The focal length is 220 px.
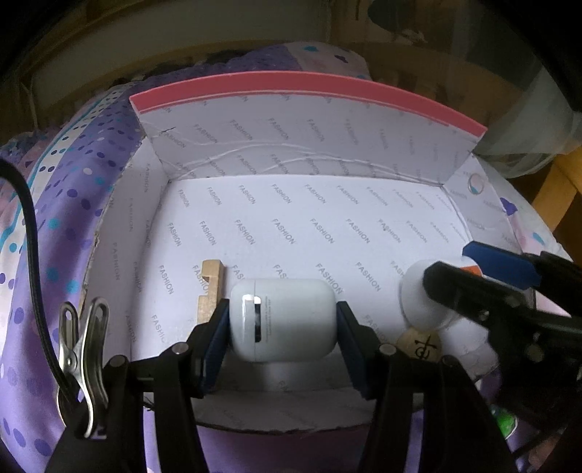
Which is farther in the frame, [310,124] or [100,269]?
[310,124]

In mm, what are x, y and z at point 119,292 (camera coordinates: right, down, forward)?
(-100, 27, 108)

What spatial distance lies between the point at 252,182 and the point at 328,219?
0.07 meters

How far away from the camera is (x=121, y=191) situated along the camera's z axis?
4.52 inches

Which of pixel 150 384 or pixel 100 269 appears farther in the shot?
pixel 100 269

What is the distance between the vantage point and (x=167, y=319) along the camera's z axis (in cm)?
11.5

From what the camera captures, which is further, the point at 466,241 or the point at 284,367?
the point at 466,241

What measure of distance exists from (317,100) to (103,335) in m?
0.19

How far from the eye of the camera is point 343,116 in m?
0.14

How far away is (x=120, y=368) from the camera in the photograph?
5.8 centimetres

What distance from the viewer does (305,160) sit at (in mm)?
172

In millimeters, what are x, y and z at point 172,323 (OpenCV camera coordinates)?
(-64, 44, 114)

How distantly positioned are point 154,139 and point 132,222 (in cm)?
6.7

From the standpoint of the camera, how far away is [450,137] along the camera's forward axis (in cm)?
13.5

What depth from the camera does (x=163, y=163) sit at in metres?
0.16

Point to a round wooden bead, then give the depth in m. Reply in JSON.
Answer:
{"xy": [418, 344], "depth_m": 0.104}

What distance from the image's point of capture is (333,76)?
10.9 centimetres

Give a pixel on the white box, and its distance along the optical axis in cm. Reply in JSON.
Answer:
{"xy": [309, 84], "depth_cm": 11.5}

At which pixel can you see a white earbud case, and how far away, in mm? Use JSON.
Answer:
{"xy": [282, 320], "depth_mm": 96}

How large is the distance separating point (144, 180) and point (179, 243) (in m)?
0.06
